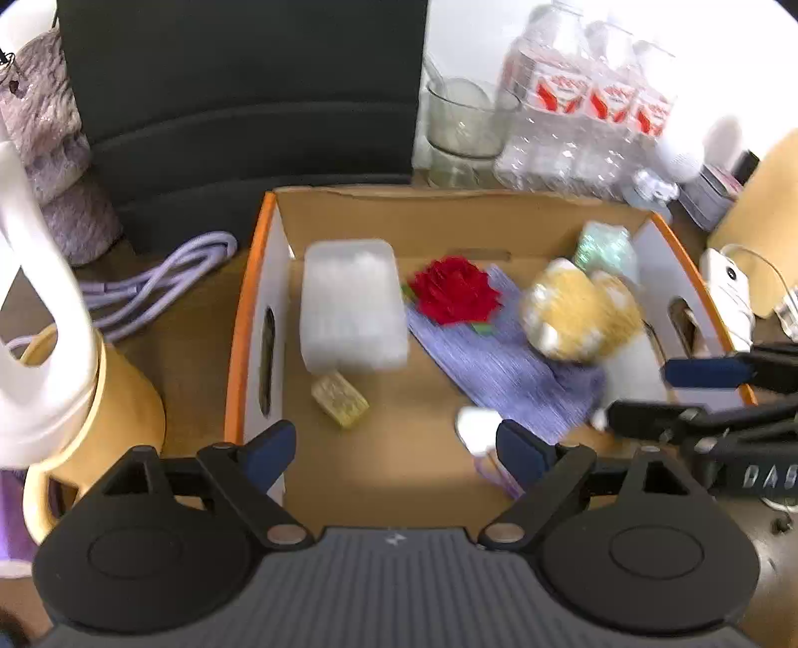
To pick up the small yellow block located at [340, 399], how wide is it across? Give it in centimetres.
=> 2.3 cm
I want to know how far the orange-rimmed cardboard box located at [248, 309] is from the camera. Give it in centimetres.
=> The depth is 17.9 cm.
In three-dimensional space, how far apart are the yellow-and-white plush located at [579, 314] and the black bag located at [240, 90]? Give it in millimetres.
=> Straight line: 255 mm.
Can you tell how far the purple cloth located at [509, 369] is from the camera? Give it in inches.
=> Its depth is about 9.1 in.
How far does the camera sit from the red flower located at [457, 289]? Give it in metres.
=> 0.241 m, roughly.
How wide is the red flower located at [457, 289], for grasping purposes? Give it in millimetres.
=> I'd put it at 53 mm.
